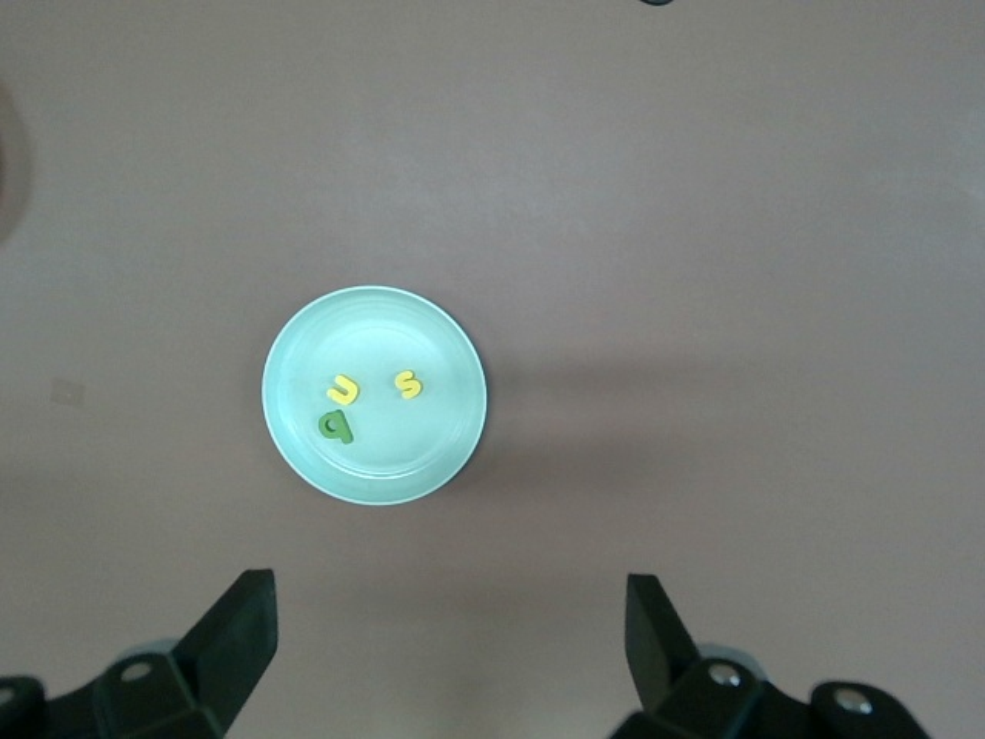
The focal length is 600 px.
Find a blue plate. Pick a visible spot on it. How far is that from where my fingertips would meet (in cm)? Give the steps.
Where the fingertips would meet: pixel (457, 588), depth ≈ 16.4 cm
Blue plate: pixel (374, 381), depth ≈ 54.5 cm
Forward = object depth − fingertip depth = 54.5 − 16.4 = 38.1 cm
Right of the fingertips ≈ -10.0 cm
Down from the fingertips ≈ -5.1 cm
Distance = √(forward² + right² + down²) = √(38.1² + (-10.0)² + (-5.1)²) = 39.7 cm
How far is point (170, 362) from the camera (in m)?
0.548
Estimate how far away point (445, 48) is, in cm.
50.3
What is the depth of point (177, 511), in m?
0.571
